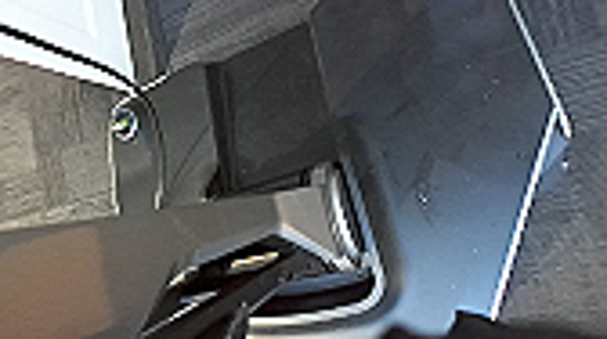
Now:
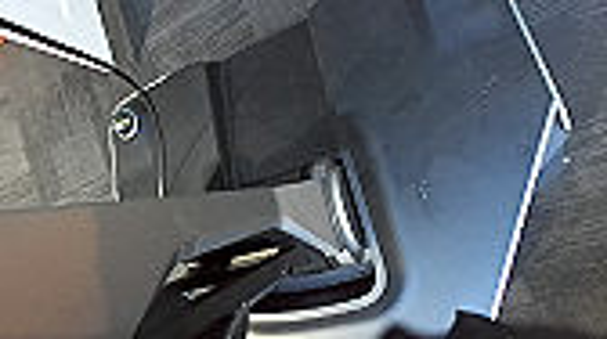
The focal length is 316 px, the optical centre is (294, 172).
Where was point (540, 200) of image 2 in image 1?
[540, 203]
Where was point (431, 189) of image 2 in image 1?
[431, 195]
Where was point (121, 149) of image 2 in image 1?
[119, 149]
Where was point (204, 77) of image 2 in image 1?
[203, 78]
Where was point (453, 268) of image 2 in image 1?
[452, 274]
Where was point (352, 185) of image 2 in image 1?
[352, 192]
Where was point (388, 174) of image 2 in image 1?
[388, 179]
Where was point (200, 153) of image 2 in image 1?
[200, 155]
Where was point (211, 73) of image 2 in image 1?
[210, 74]
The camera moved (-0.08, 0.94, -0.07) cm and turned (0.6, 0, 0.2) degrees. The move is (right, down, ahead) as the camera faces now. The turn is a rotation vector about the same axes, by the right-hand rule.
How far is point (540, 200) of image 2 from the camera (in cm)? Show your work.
Same point in image 1: (540, 203)
Lens distortion: small
With the camera's turn undone = (540, 203) rotated by (-0.6, 0, -0.2) degrees = (540, 205)
Disparity in y = 205 - 200 = 5 px, too small to triangulate
Estimated depth ~ 57.8 cm
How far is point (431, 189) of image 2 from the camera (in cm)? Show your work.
Same point in image 1: (431, 195)
Lens distortion: small
With the camera's turn undone = (431, 195) rotated by (-0.6, 0, -0.2) degrees = (431, 198)
Disparity in y = 198 - 189 = 9 px, too small to triangulate
Estimated depth ~ 37.1 cm
